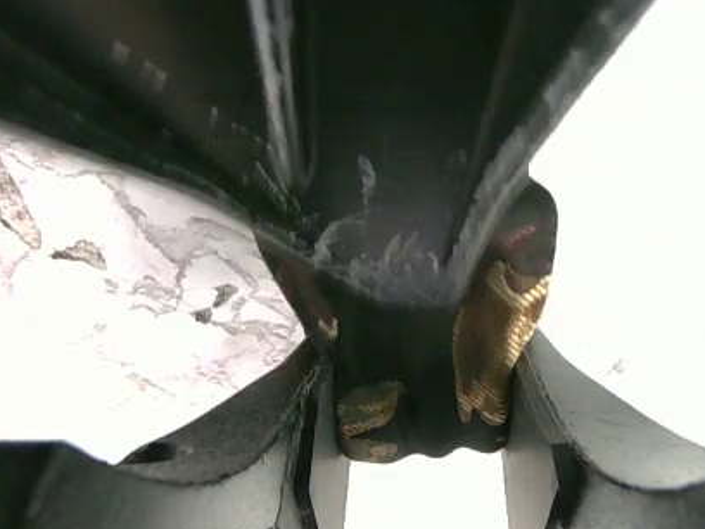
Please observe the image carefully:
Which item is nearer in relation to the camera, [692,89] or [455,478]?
[692,89]

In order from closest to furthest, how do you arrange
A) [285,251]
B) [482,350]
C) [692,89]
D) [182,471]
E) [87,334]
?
[182,471], [285,251], [482,350], [692,89], [87,334]

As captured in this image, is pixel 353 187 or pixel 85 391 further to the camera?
pixel 85 391

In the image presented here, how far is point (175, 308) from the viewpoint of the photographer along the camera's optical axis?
0.164 meters

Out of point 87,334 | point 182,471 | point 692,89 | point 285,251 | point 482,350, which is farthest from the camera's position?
point 87,334

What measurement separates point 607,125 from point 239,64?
0.329ft

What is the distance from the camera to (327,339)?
4.34 inches

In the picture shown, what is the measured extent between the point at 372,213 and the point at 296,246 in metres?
0.011

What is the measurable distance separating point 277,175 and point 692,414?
5.81 inches

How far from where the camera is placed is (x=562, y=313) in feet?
0.524

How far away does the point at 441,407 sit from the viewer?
0.118 meters

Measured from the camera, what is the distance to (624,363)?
0.166 m

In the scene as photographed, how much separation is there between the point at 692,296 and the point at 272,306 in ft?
0.330

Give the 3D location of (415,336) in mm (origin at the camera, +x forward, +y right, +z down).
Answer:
(106, 10, 11)

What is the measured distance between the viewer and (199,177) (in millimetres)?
73

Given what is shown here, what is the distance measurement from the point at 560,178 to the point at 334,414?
0.073 metres

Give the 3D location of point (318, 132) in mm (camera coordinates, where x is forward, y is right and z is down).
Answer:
(71, -3, -14)

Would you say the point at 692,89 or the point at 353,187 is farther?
the point at 692,89

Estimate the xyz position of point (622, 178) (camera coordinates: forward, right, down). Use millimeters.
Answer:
(143, 59, -19)

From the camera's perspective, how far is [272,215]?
8.0 cm

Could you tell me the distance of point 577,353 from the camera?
165 mm

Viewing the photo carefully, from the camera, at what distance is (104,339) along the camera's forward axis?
0.553 ft

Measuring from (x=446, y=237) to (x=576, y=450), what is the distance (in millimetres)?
29
